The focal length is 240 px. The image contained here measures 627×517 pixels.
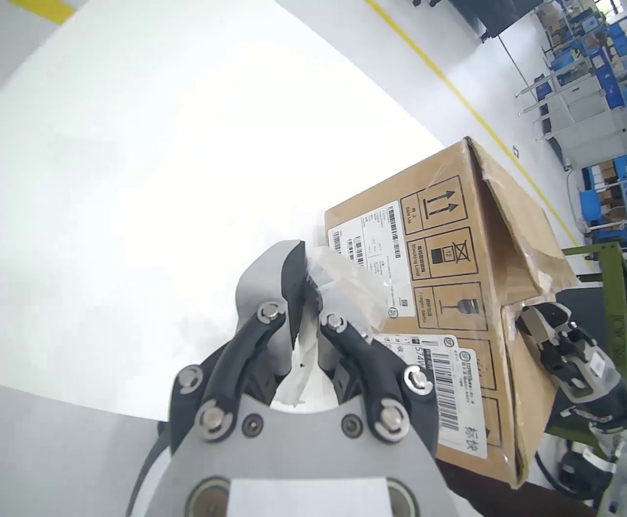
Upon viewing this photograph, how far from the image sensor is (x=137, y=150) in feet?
0.783

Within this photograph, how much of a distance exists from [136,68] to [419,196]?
33.5cm

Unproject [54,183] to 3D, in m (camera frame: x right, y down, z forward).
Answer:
(-0.236, -0.072, 0.202)

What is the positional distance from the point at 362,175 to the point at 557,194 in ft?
13.090

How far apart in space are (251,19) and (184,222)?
32.9cm

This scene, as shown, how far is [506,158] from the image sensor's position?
214.6 cm

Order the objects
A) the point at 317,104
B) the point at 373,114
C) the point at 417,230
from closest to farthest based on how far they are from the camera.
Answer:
1. the point at 417,230
2. the point at 317,104
3. the point at 373,114

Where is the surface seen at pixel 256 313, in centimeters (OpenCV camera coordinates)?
(-1.8, 2.0, 8.8)

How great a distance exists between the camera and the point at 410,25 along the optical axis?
5.630ft

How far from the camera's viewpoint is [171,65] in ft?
0.869

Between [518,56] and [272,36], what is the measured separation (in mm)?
4496

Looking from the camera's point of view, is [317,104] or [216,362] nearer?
[216,362]

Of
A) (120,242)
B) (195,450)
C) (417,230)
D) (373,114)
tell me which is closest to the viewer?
(195,450)

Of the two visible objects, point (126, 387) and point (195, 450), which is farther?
point (126, 387)

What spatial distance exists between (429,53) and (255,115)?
2.357 m

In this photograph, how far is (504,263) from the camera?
158 mm

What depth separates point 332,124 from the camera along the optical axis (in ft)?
1.219

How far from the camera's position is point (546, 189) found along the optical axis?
8.402 ft

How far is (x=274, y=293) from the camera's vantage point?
0.318 feet

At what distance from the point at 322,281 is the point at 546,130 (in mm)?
4453

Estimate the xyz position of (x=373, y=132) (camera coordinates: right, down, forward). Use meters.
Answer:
(0.123, -0.230, 0.414)

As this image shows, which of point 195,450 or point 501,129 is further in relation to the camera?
point 501,129

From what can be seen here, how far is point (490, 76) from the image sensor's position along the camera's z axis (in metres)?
2.259
